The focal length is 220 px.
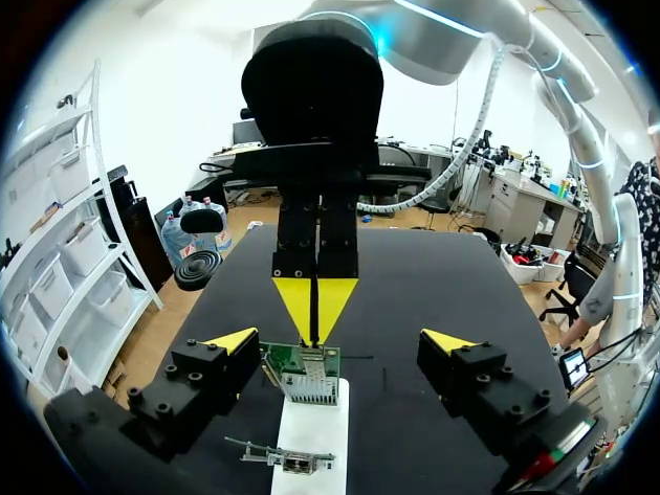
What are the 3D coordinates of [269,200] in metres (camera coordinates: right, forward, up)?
(-0.819, 2.874, 0.640)

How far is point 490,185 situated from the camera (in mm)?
1612

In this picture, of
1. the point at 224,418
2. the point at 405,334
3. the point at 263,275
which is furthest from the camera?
the point at 263,275

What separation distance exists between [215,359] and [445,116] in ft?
10.273

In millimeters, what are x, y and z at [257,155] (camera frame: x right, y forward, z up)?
(-48, 130, 60)

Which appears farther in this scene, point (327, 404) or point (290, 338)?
point (290, 338)

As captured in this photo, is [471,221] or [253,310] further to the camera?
[471,221]

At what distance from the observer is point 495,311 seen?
1.059 feet

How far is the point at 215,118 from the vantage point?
2.230 metres

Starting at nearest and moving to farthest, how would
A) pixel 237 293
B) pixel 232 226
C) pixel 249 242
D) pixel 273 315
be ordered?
pixel 273 315 → pixel 237 293 → pixel 249 242 → pixel 232 226

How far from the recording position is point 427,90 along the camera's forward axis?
6.725ft

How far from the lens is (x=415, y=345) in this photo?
11.45 inches

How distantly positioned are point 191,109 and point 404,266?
273.8 centimetres

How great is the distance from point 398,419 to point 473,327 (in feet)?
0.679

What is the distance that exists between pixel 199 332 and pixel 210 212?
100.2 cm

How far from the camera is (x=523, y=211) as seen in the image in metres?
1.287

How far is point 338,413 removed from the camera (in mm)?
209

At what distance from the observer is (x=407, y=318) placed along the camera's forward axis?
336mm

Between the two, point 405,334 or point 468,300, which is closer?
point 405,334

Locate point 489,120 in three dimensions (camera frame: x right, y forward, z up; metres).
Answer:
(2.092, 1.981, 1.706)

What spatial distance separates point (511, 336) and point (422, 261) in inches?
10.19

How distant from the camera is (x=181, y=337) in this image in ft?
0.962

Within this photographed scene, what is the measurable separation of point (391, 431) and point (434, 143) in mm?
3002
